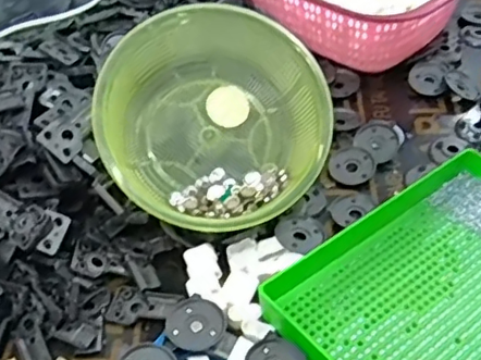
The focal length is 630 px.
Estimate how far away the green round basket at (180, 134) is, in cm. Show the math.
Edges: (90, 118), (333, 118)
Real size ~ 21.2 cm
Size in pixels = 333 - 90 = 243 px
Depth = focal length * real size / size in pixels = 630 * 21.2 / 243 = 55.0 cm
